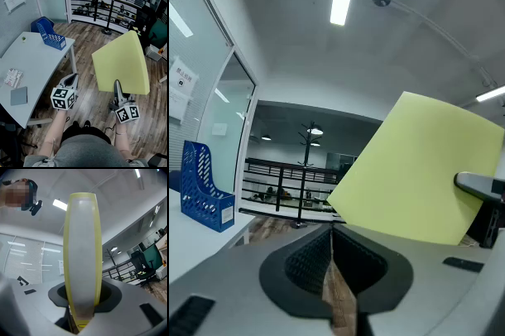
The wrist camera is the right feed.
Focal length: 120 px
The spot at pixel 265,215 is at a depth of 2093 mm.
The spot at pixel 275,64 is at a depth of 2074 mm.
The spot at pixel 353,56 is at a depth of 2347 mm.
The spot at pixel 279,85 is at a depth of 2091 mm.
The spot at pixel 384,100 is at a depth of 2460 mm.
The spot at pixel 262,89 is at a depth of 2013 mm.
